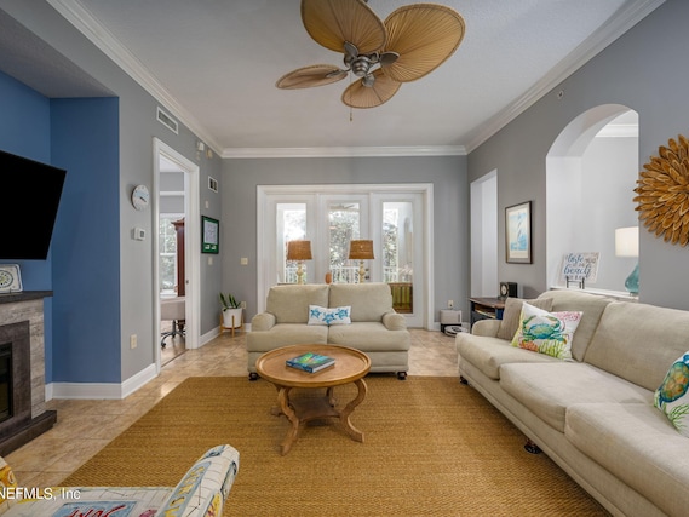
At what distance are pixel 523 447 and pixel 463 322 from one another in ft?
10.1

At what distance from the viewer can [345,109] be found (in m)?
3.56

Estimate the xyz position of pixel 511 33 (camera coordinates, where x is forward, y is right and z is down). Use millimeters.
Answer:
(2415, 1264, -1713)

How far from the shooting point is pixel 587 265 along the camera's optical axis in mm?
2876

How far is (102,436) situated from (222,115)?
3.35 meters

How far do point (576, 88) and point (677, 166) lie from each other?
1.20 m

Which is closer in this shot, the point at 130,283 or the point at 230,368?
the point at 130,283

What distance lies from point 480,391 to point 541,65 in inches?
114

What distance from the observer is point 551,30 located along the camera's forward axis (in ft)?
7.90

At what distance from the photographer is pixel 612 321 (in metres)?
2.08

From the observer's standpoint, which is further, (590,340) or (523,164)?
(523,164)

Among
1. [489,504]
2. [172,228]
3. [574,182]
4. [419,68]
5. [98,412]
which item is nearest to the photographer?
[489,504]

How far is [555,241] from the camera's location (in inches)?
124

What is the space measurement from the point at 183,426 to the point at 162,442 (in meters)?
0.19

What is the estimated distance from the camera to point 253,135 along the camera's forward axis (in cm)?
430

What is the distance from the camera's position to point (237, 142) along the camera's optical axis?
457cm

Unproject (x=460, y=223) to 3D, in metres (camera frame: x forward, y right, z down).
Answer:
(4.99, 1.82, -0.56)

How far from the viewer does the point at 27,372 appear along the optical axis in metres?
2.03

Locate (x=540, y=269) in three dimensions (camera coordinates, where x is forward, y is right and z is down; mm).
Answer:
(3272, 2005, 111)

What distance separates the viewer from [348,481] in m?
1.65

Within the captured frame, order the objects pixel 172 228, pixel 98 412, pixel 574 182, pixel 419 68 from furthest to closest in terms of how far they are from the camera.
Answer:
pixel 172 228 → pixel 574 182 → pixel 98 412 → pixel 419 68

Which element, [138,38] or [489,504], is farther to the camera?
[138,38]

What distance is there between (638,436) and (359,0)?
7.15 ft
